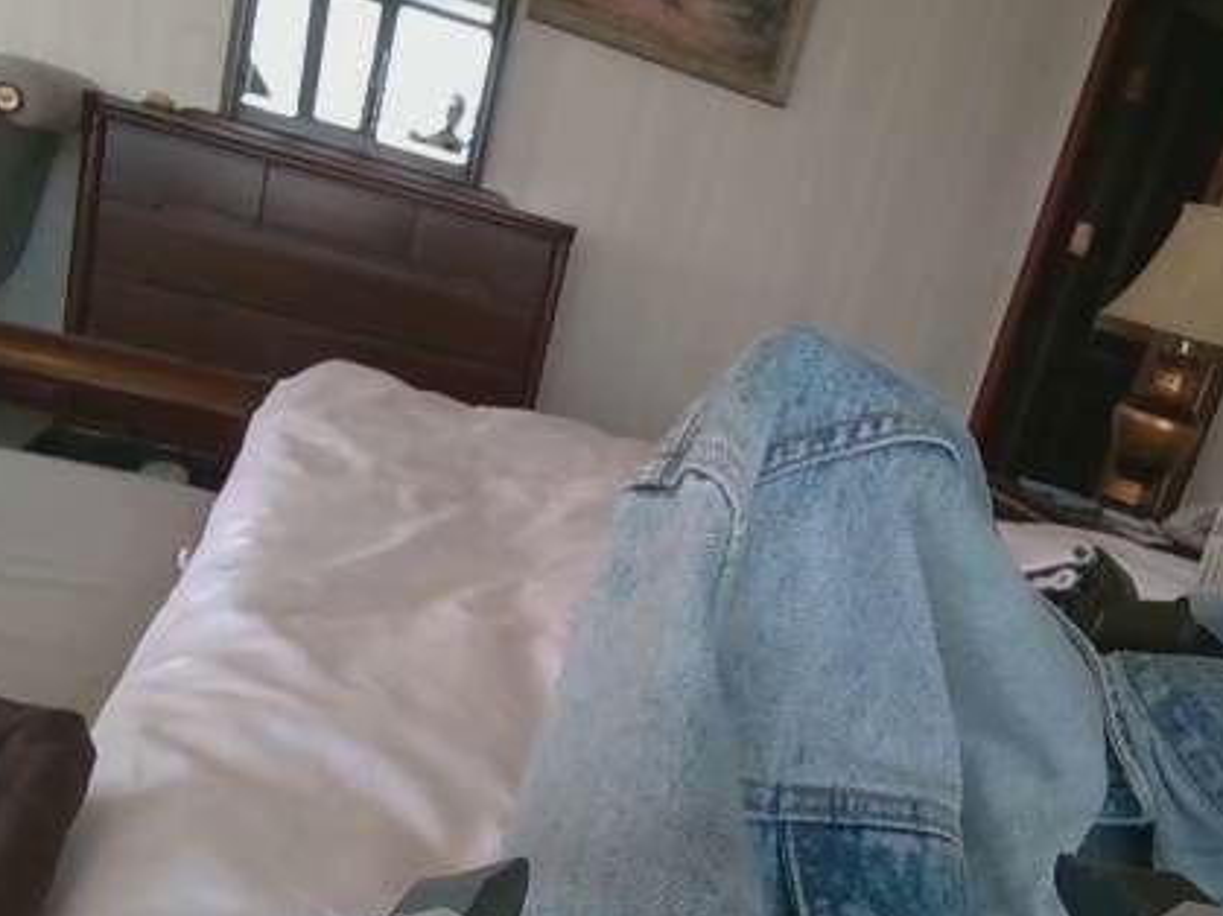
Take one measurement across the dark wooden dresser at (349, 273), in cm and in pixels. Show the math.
Actual size ≈ 114.5 cm
Endpoints: (79, 209), (551, 321)
Apparent size = sqrt((551 - 79)^2 + (321 - 209)^2) = 485 px
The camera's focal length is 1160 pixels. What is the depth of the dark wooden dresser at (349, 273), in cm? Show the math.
Distance = focal length * actual size / apparent size = 1160 * 114.5 / 485 = 273.9 cm
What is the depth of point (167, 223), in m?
2.77
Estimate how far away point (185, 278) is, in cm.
282.5
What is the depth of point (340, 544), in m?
0.92
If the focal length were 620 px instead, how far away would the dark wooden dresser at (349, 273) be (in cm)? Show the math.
Distance = focal length * actual size / apparent size = 620 * 114.5 / 485 = 146.4 cm
